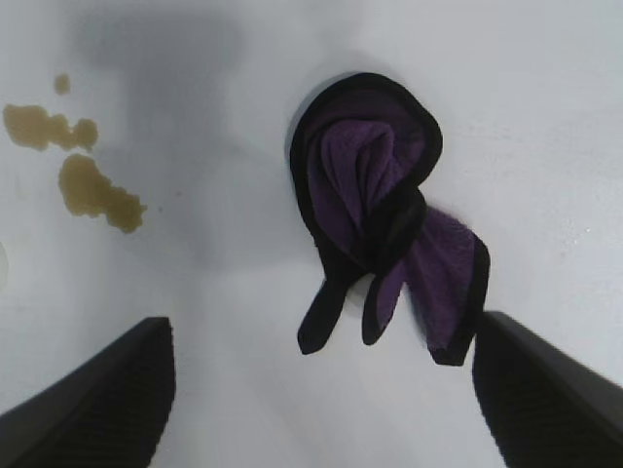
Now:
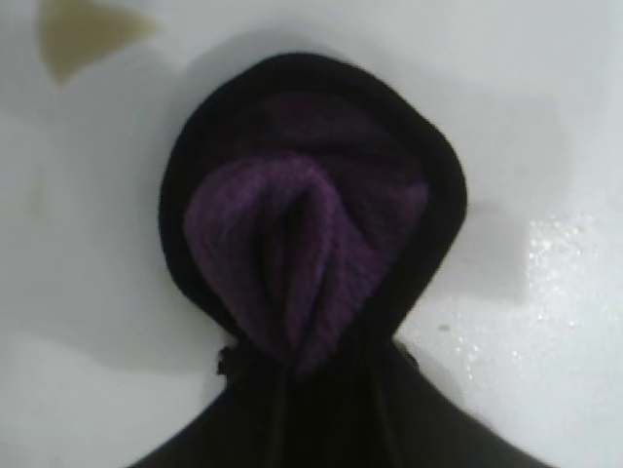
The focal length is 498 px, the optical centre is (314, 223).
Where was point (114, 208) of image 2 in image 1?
[39, 183]
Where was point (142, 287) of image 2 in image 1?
[58, 215]
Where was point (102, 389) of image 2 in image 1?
[54, 269]
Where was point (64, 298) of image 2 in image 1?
[30, 230]
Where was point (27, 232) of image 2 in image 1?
[11, 205]
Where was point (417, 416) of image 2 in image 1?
on the gripper
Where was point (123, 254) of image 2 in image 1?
[47, 203]
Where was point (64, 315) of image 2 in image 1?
[32, 238]
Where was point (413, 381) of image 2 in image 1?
on the gripper
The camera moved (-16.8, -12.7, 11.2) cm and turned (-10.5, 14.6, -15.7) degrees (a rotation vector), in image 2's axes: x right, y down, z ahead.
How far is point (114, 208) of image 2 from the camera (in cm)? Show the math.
Match in image 1: (39, 183)
Lens distortion: small
With the camera's turn undone = (39, 183) rotated by (10.5, -14.6, 15.7) degrees = (-136, -44)
Disparity in y = -44 - 208 = -252 px
Pixels from centre = -44 - 223 = -267 px
Depth = (focal length * move down - pixels from centre * move ahead) / disparity = (498 * (-12.7) - (-267) * 11.2) / (-252) = (-6324.6 - (-2990.4)) / (-252) = -3334.2 / (-252) = 13.2 cm
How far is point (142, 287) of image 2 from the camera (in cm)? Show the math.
Match in image 1: (58, 215)
Lens distortion: small
With the camera's turn undone = (58, 215) rotated by (10.5, -14.6, 15.7) degrees = (-115, 6)
Disparity in y = 6 - 287 = -281 px
Pixels from centre = 6 - 223 = -217 px
Depth = (focal length * move down - pixels from centre * move ahead) / disparity = (498 * (-12.7) - (-217) * 11.2) / (-281) = (-6324.6 - (-2430.4)) / (-281) = -3894.2 / (-281) = 13.9 cm
